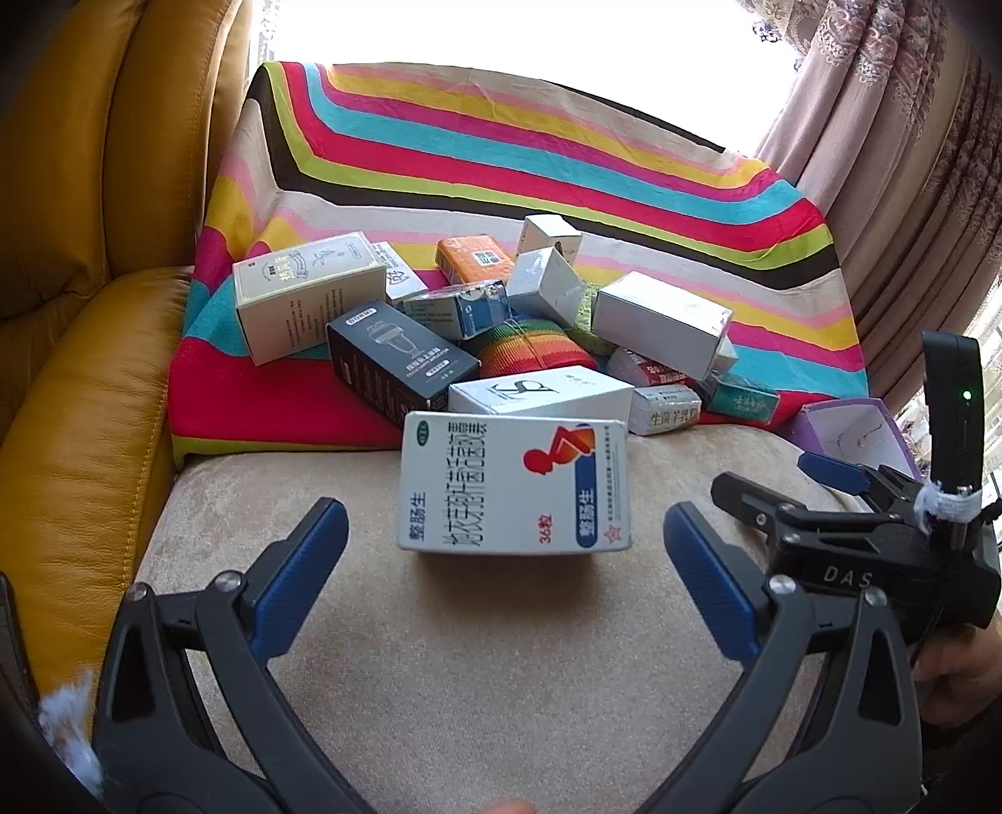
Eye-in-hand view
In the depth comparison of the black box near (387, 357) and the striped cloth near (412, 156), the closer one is the black box.
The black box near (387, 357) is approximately 5.2 cm in width.
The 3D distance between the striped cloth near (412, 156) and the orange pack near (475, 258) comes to 28.7 cm.
